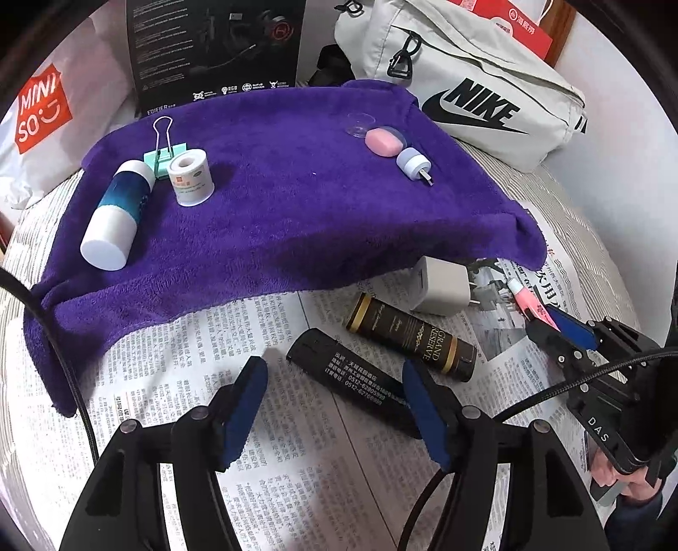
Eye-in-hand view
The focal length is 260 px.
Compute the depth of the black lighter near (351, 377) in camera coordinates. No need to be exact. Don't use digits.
Twelve centimetres.

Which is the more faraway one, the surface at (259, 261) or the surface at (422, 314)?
The surface at (422, 314).

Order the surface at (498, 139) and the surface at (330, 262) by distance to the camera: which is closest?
The surface at (330, 262).

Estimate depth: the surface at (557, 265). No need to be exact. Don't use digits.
Nineteen centimetres.

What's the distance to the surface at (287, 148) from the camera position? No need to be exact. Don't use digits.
Twenty centimetres.

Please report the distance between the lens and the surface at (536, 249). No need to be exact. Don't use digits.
Seventeen centimetres.

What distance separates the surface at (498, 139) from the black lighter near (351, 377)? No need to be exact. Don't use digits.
Thirty-four centimetres.

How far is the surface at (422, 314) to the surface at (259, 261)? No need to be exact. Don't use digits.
Ten centimetres.

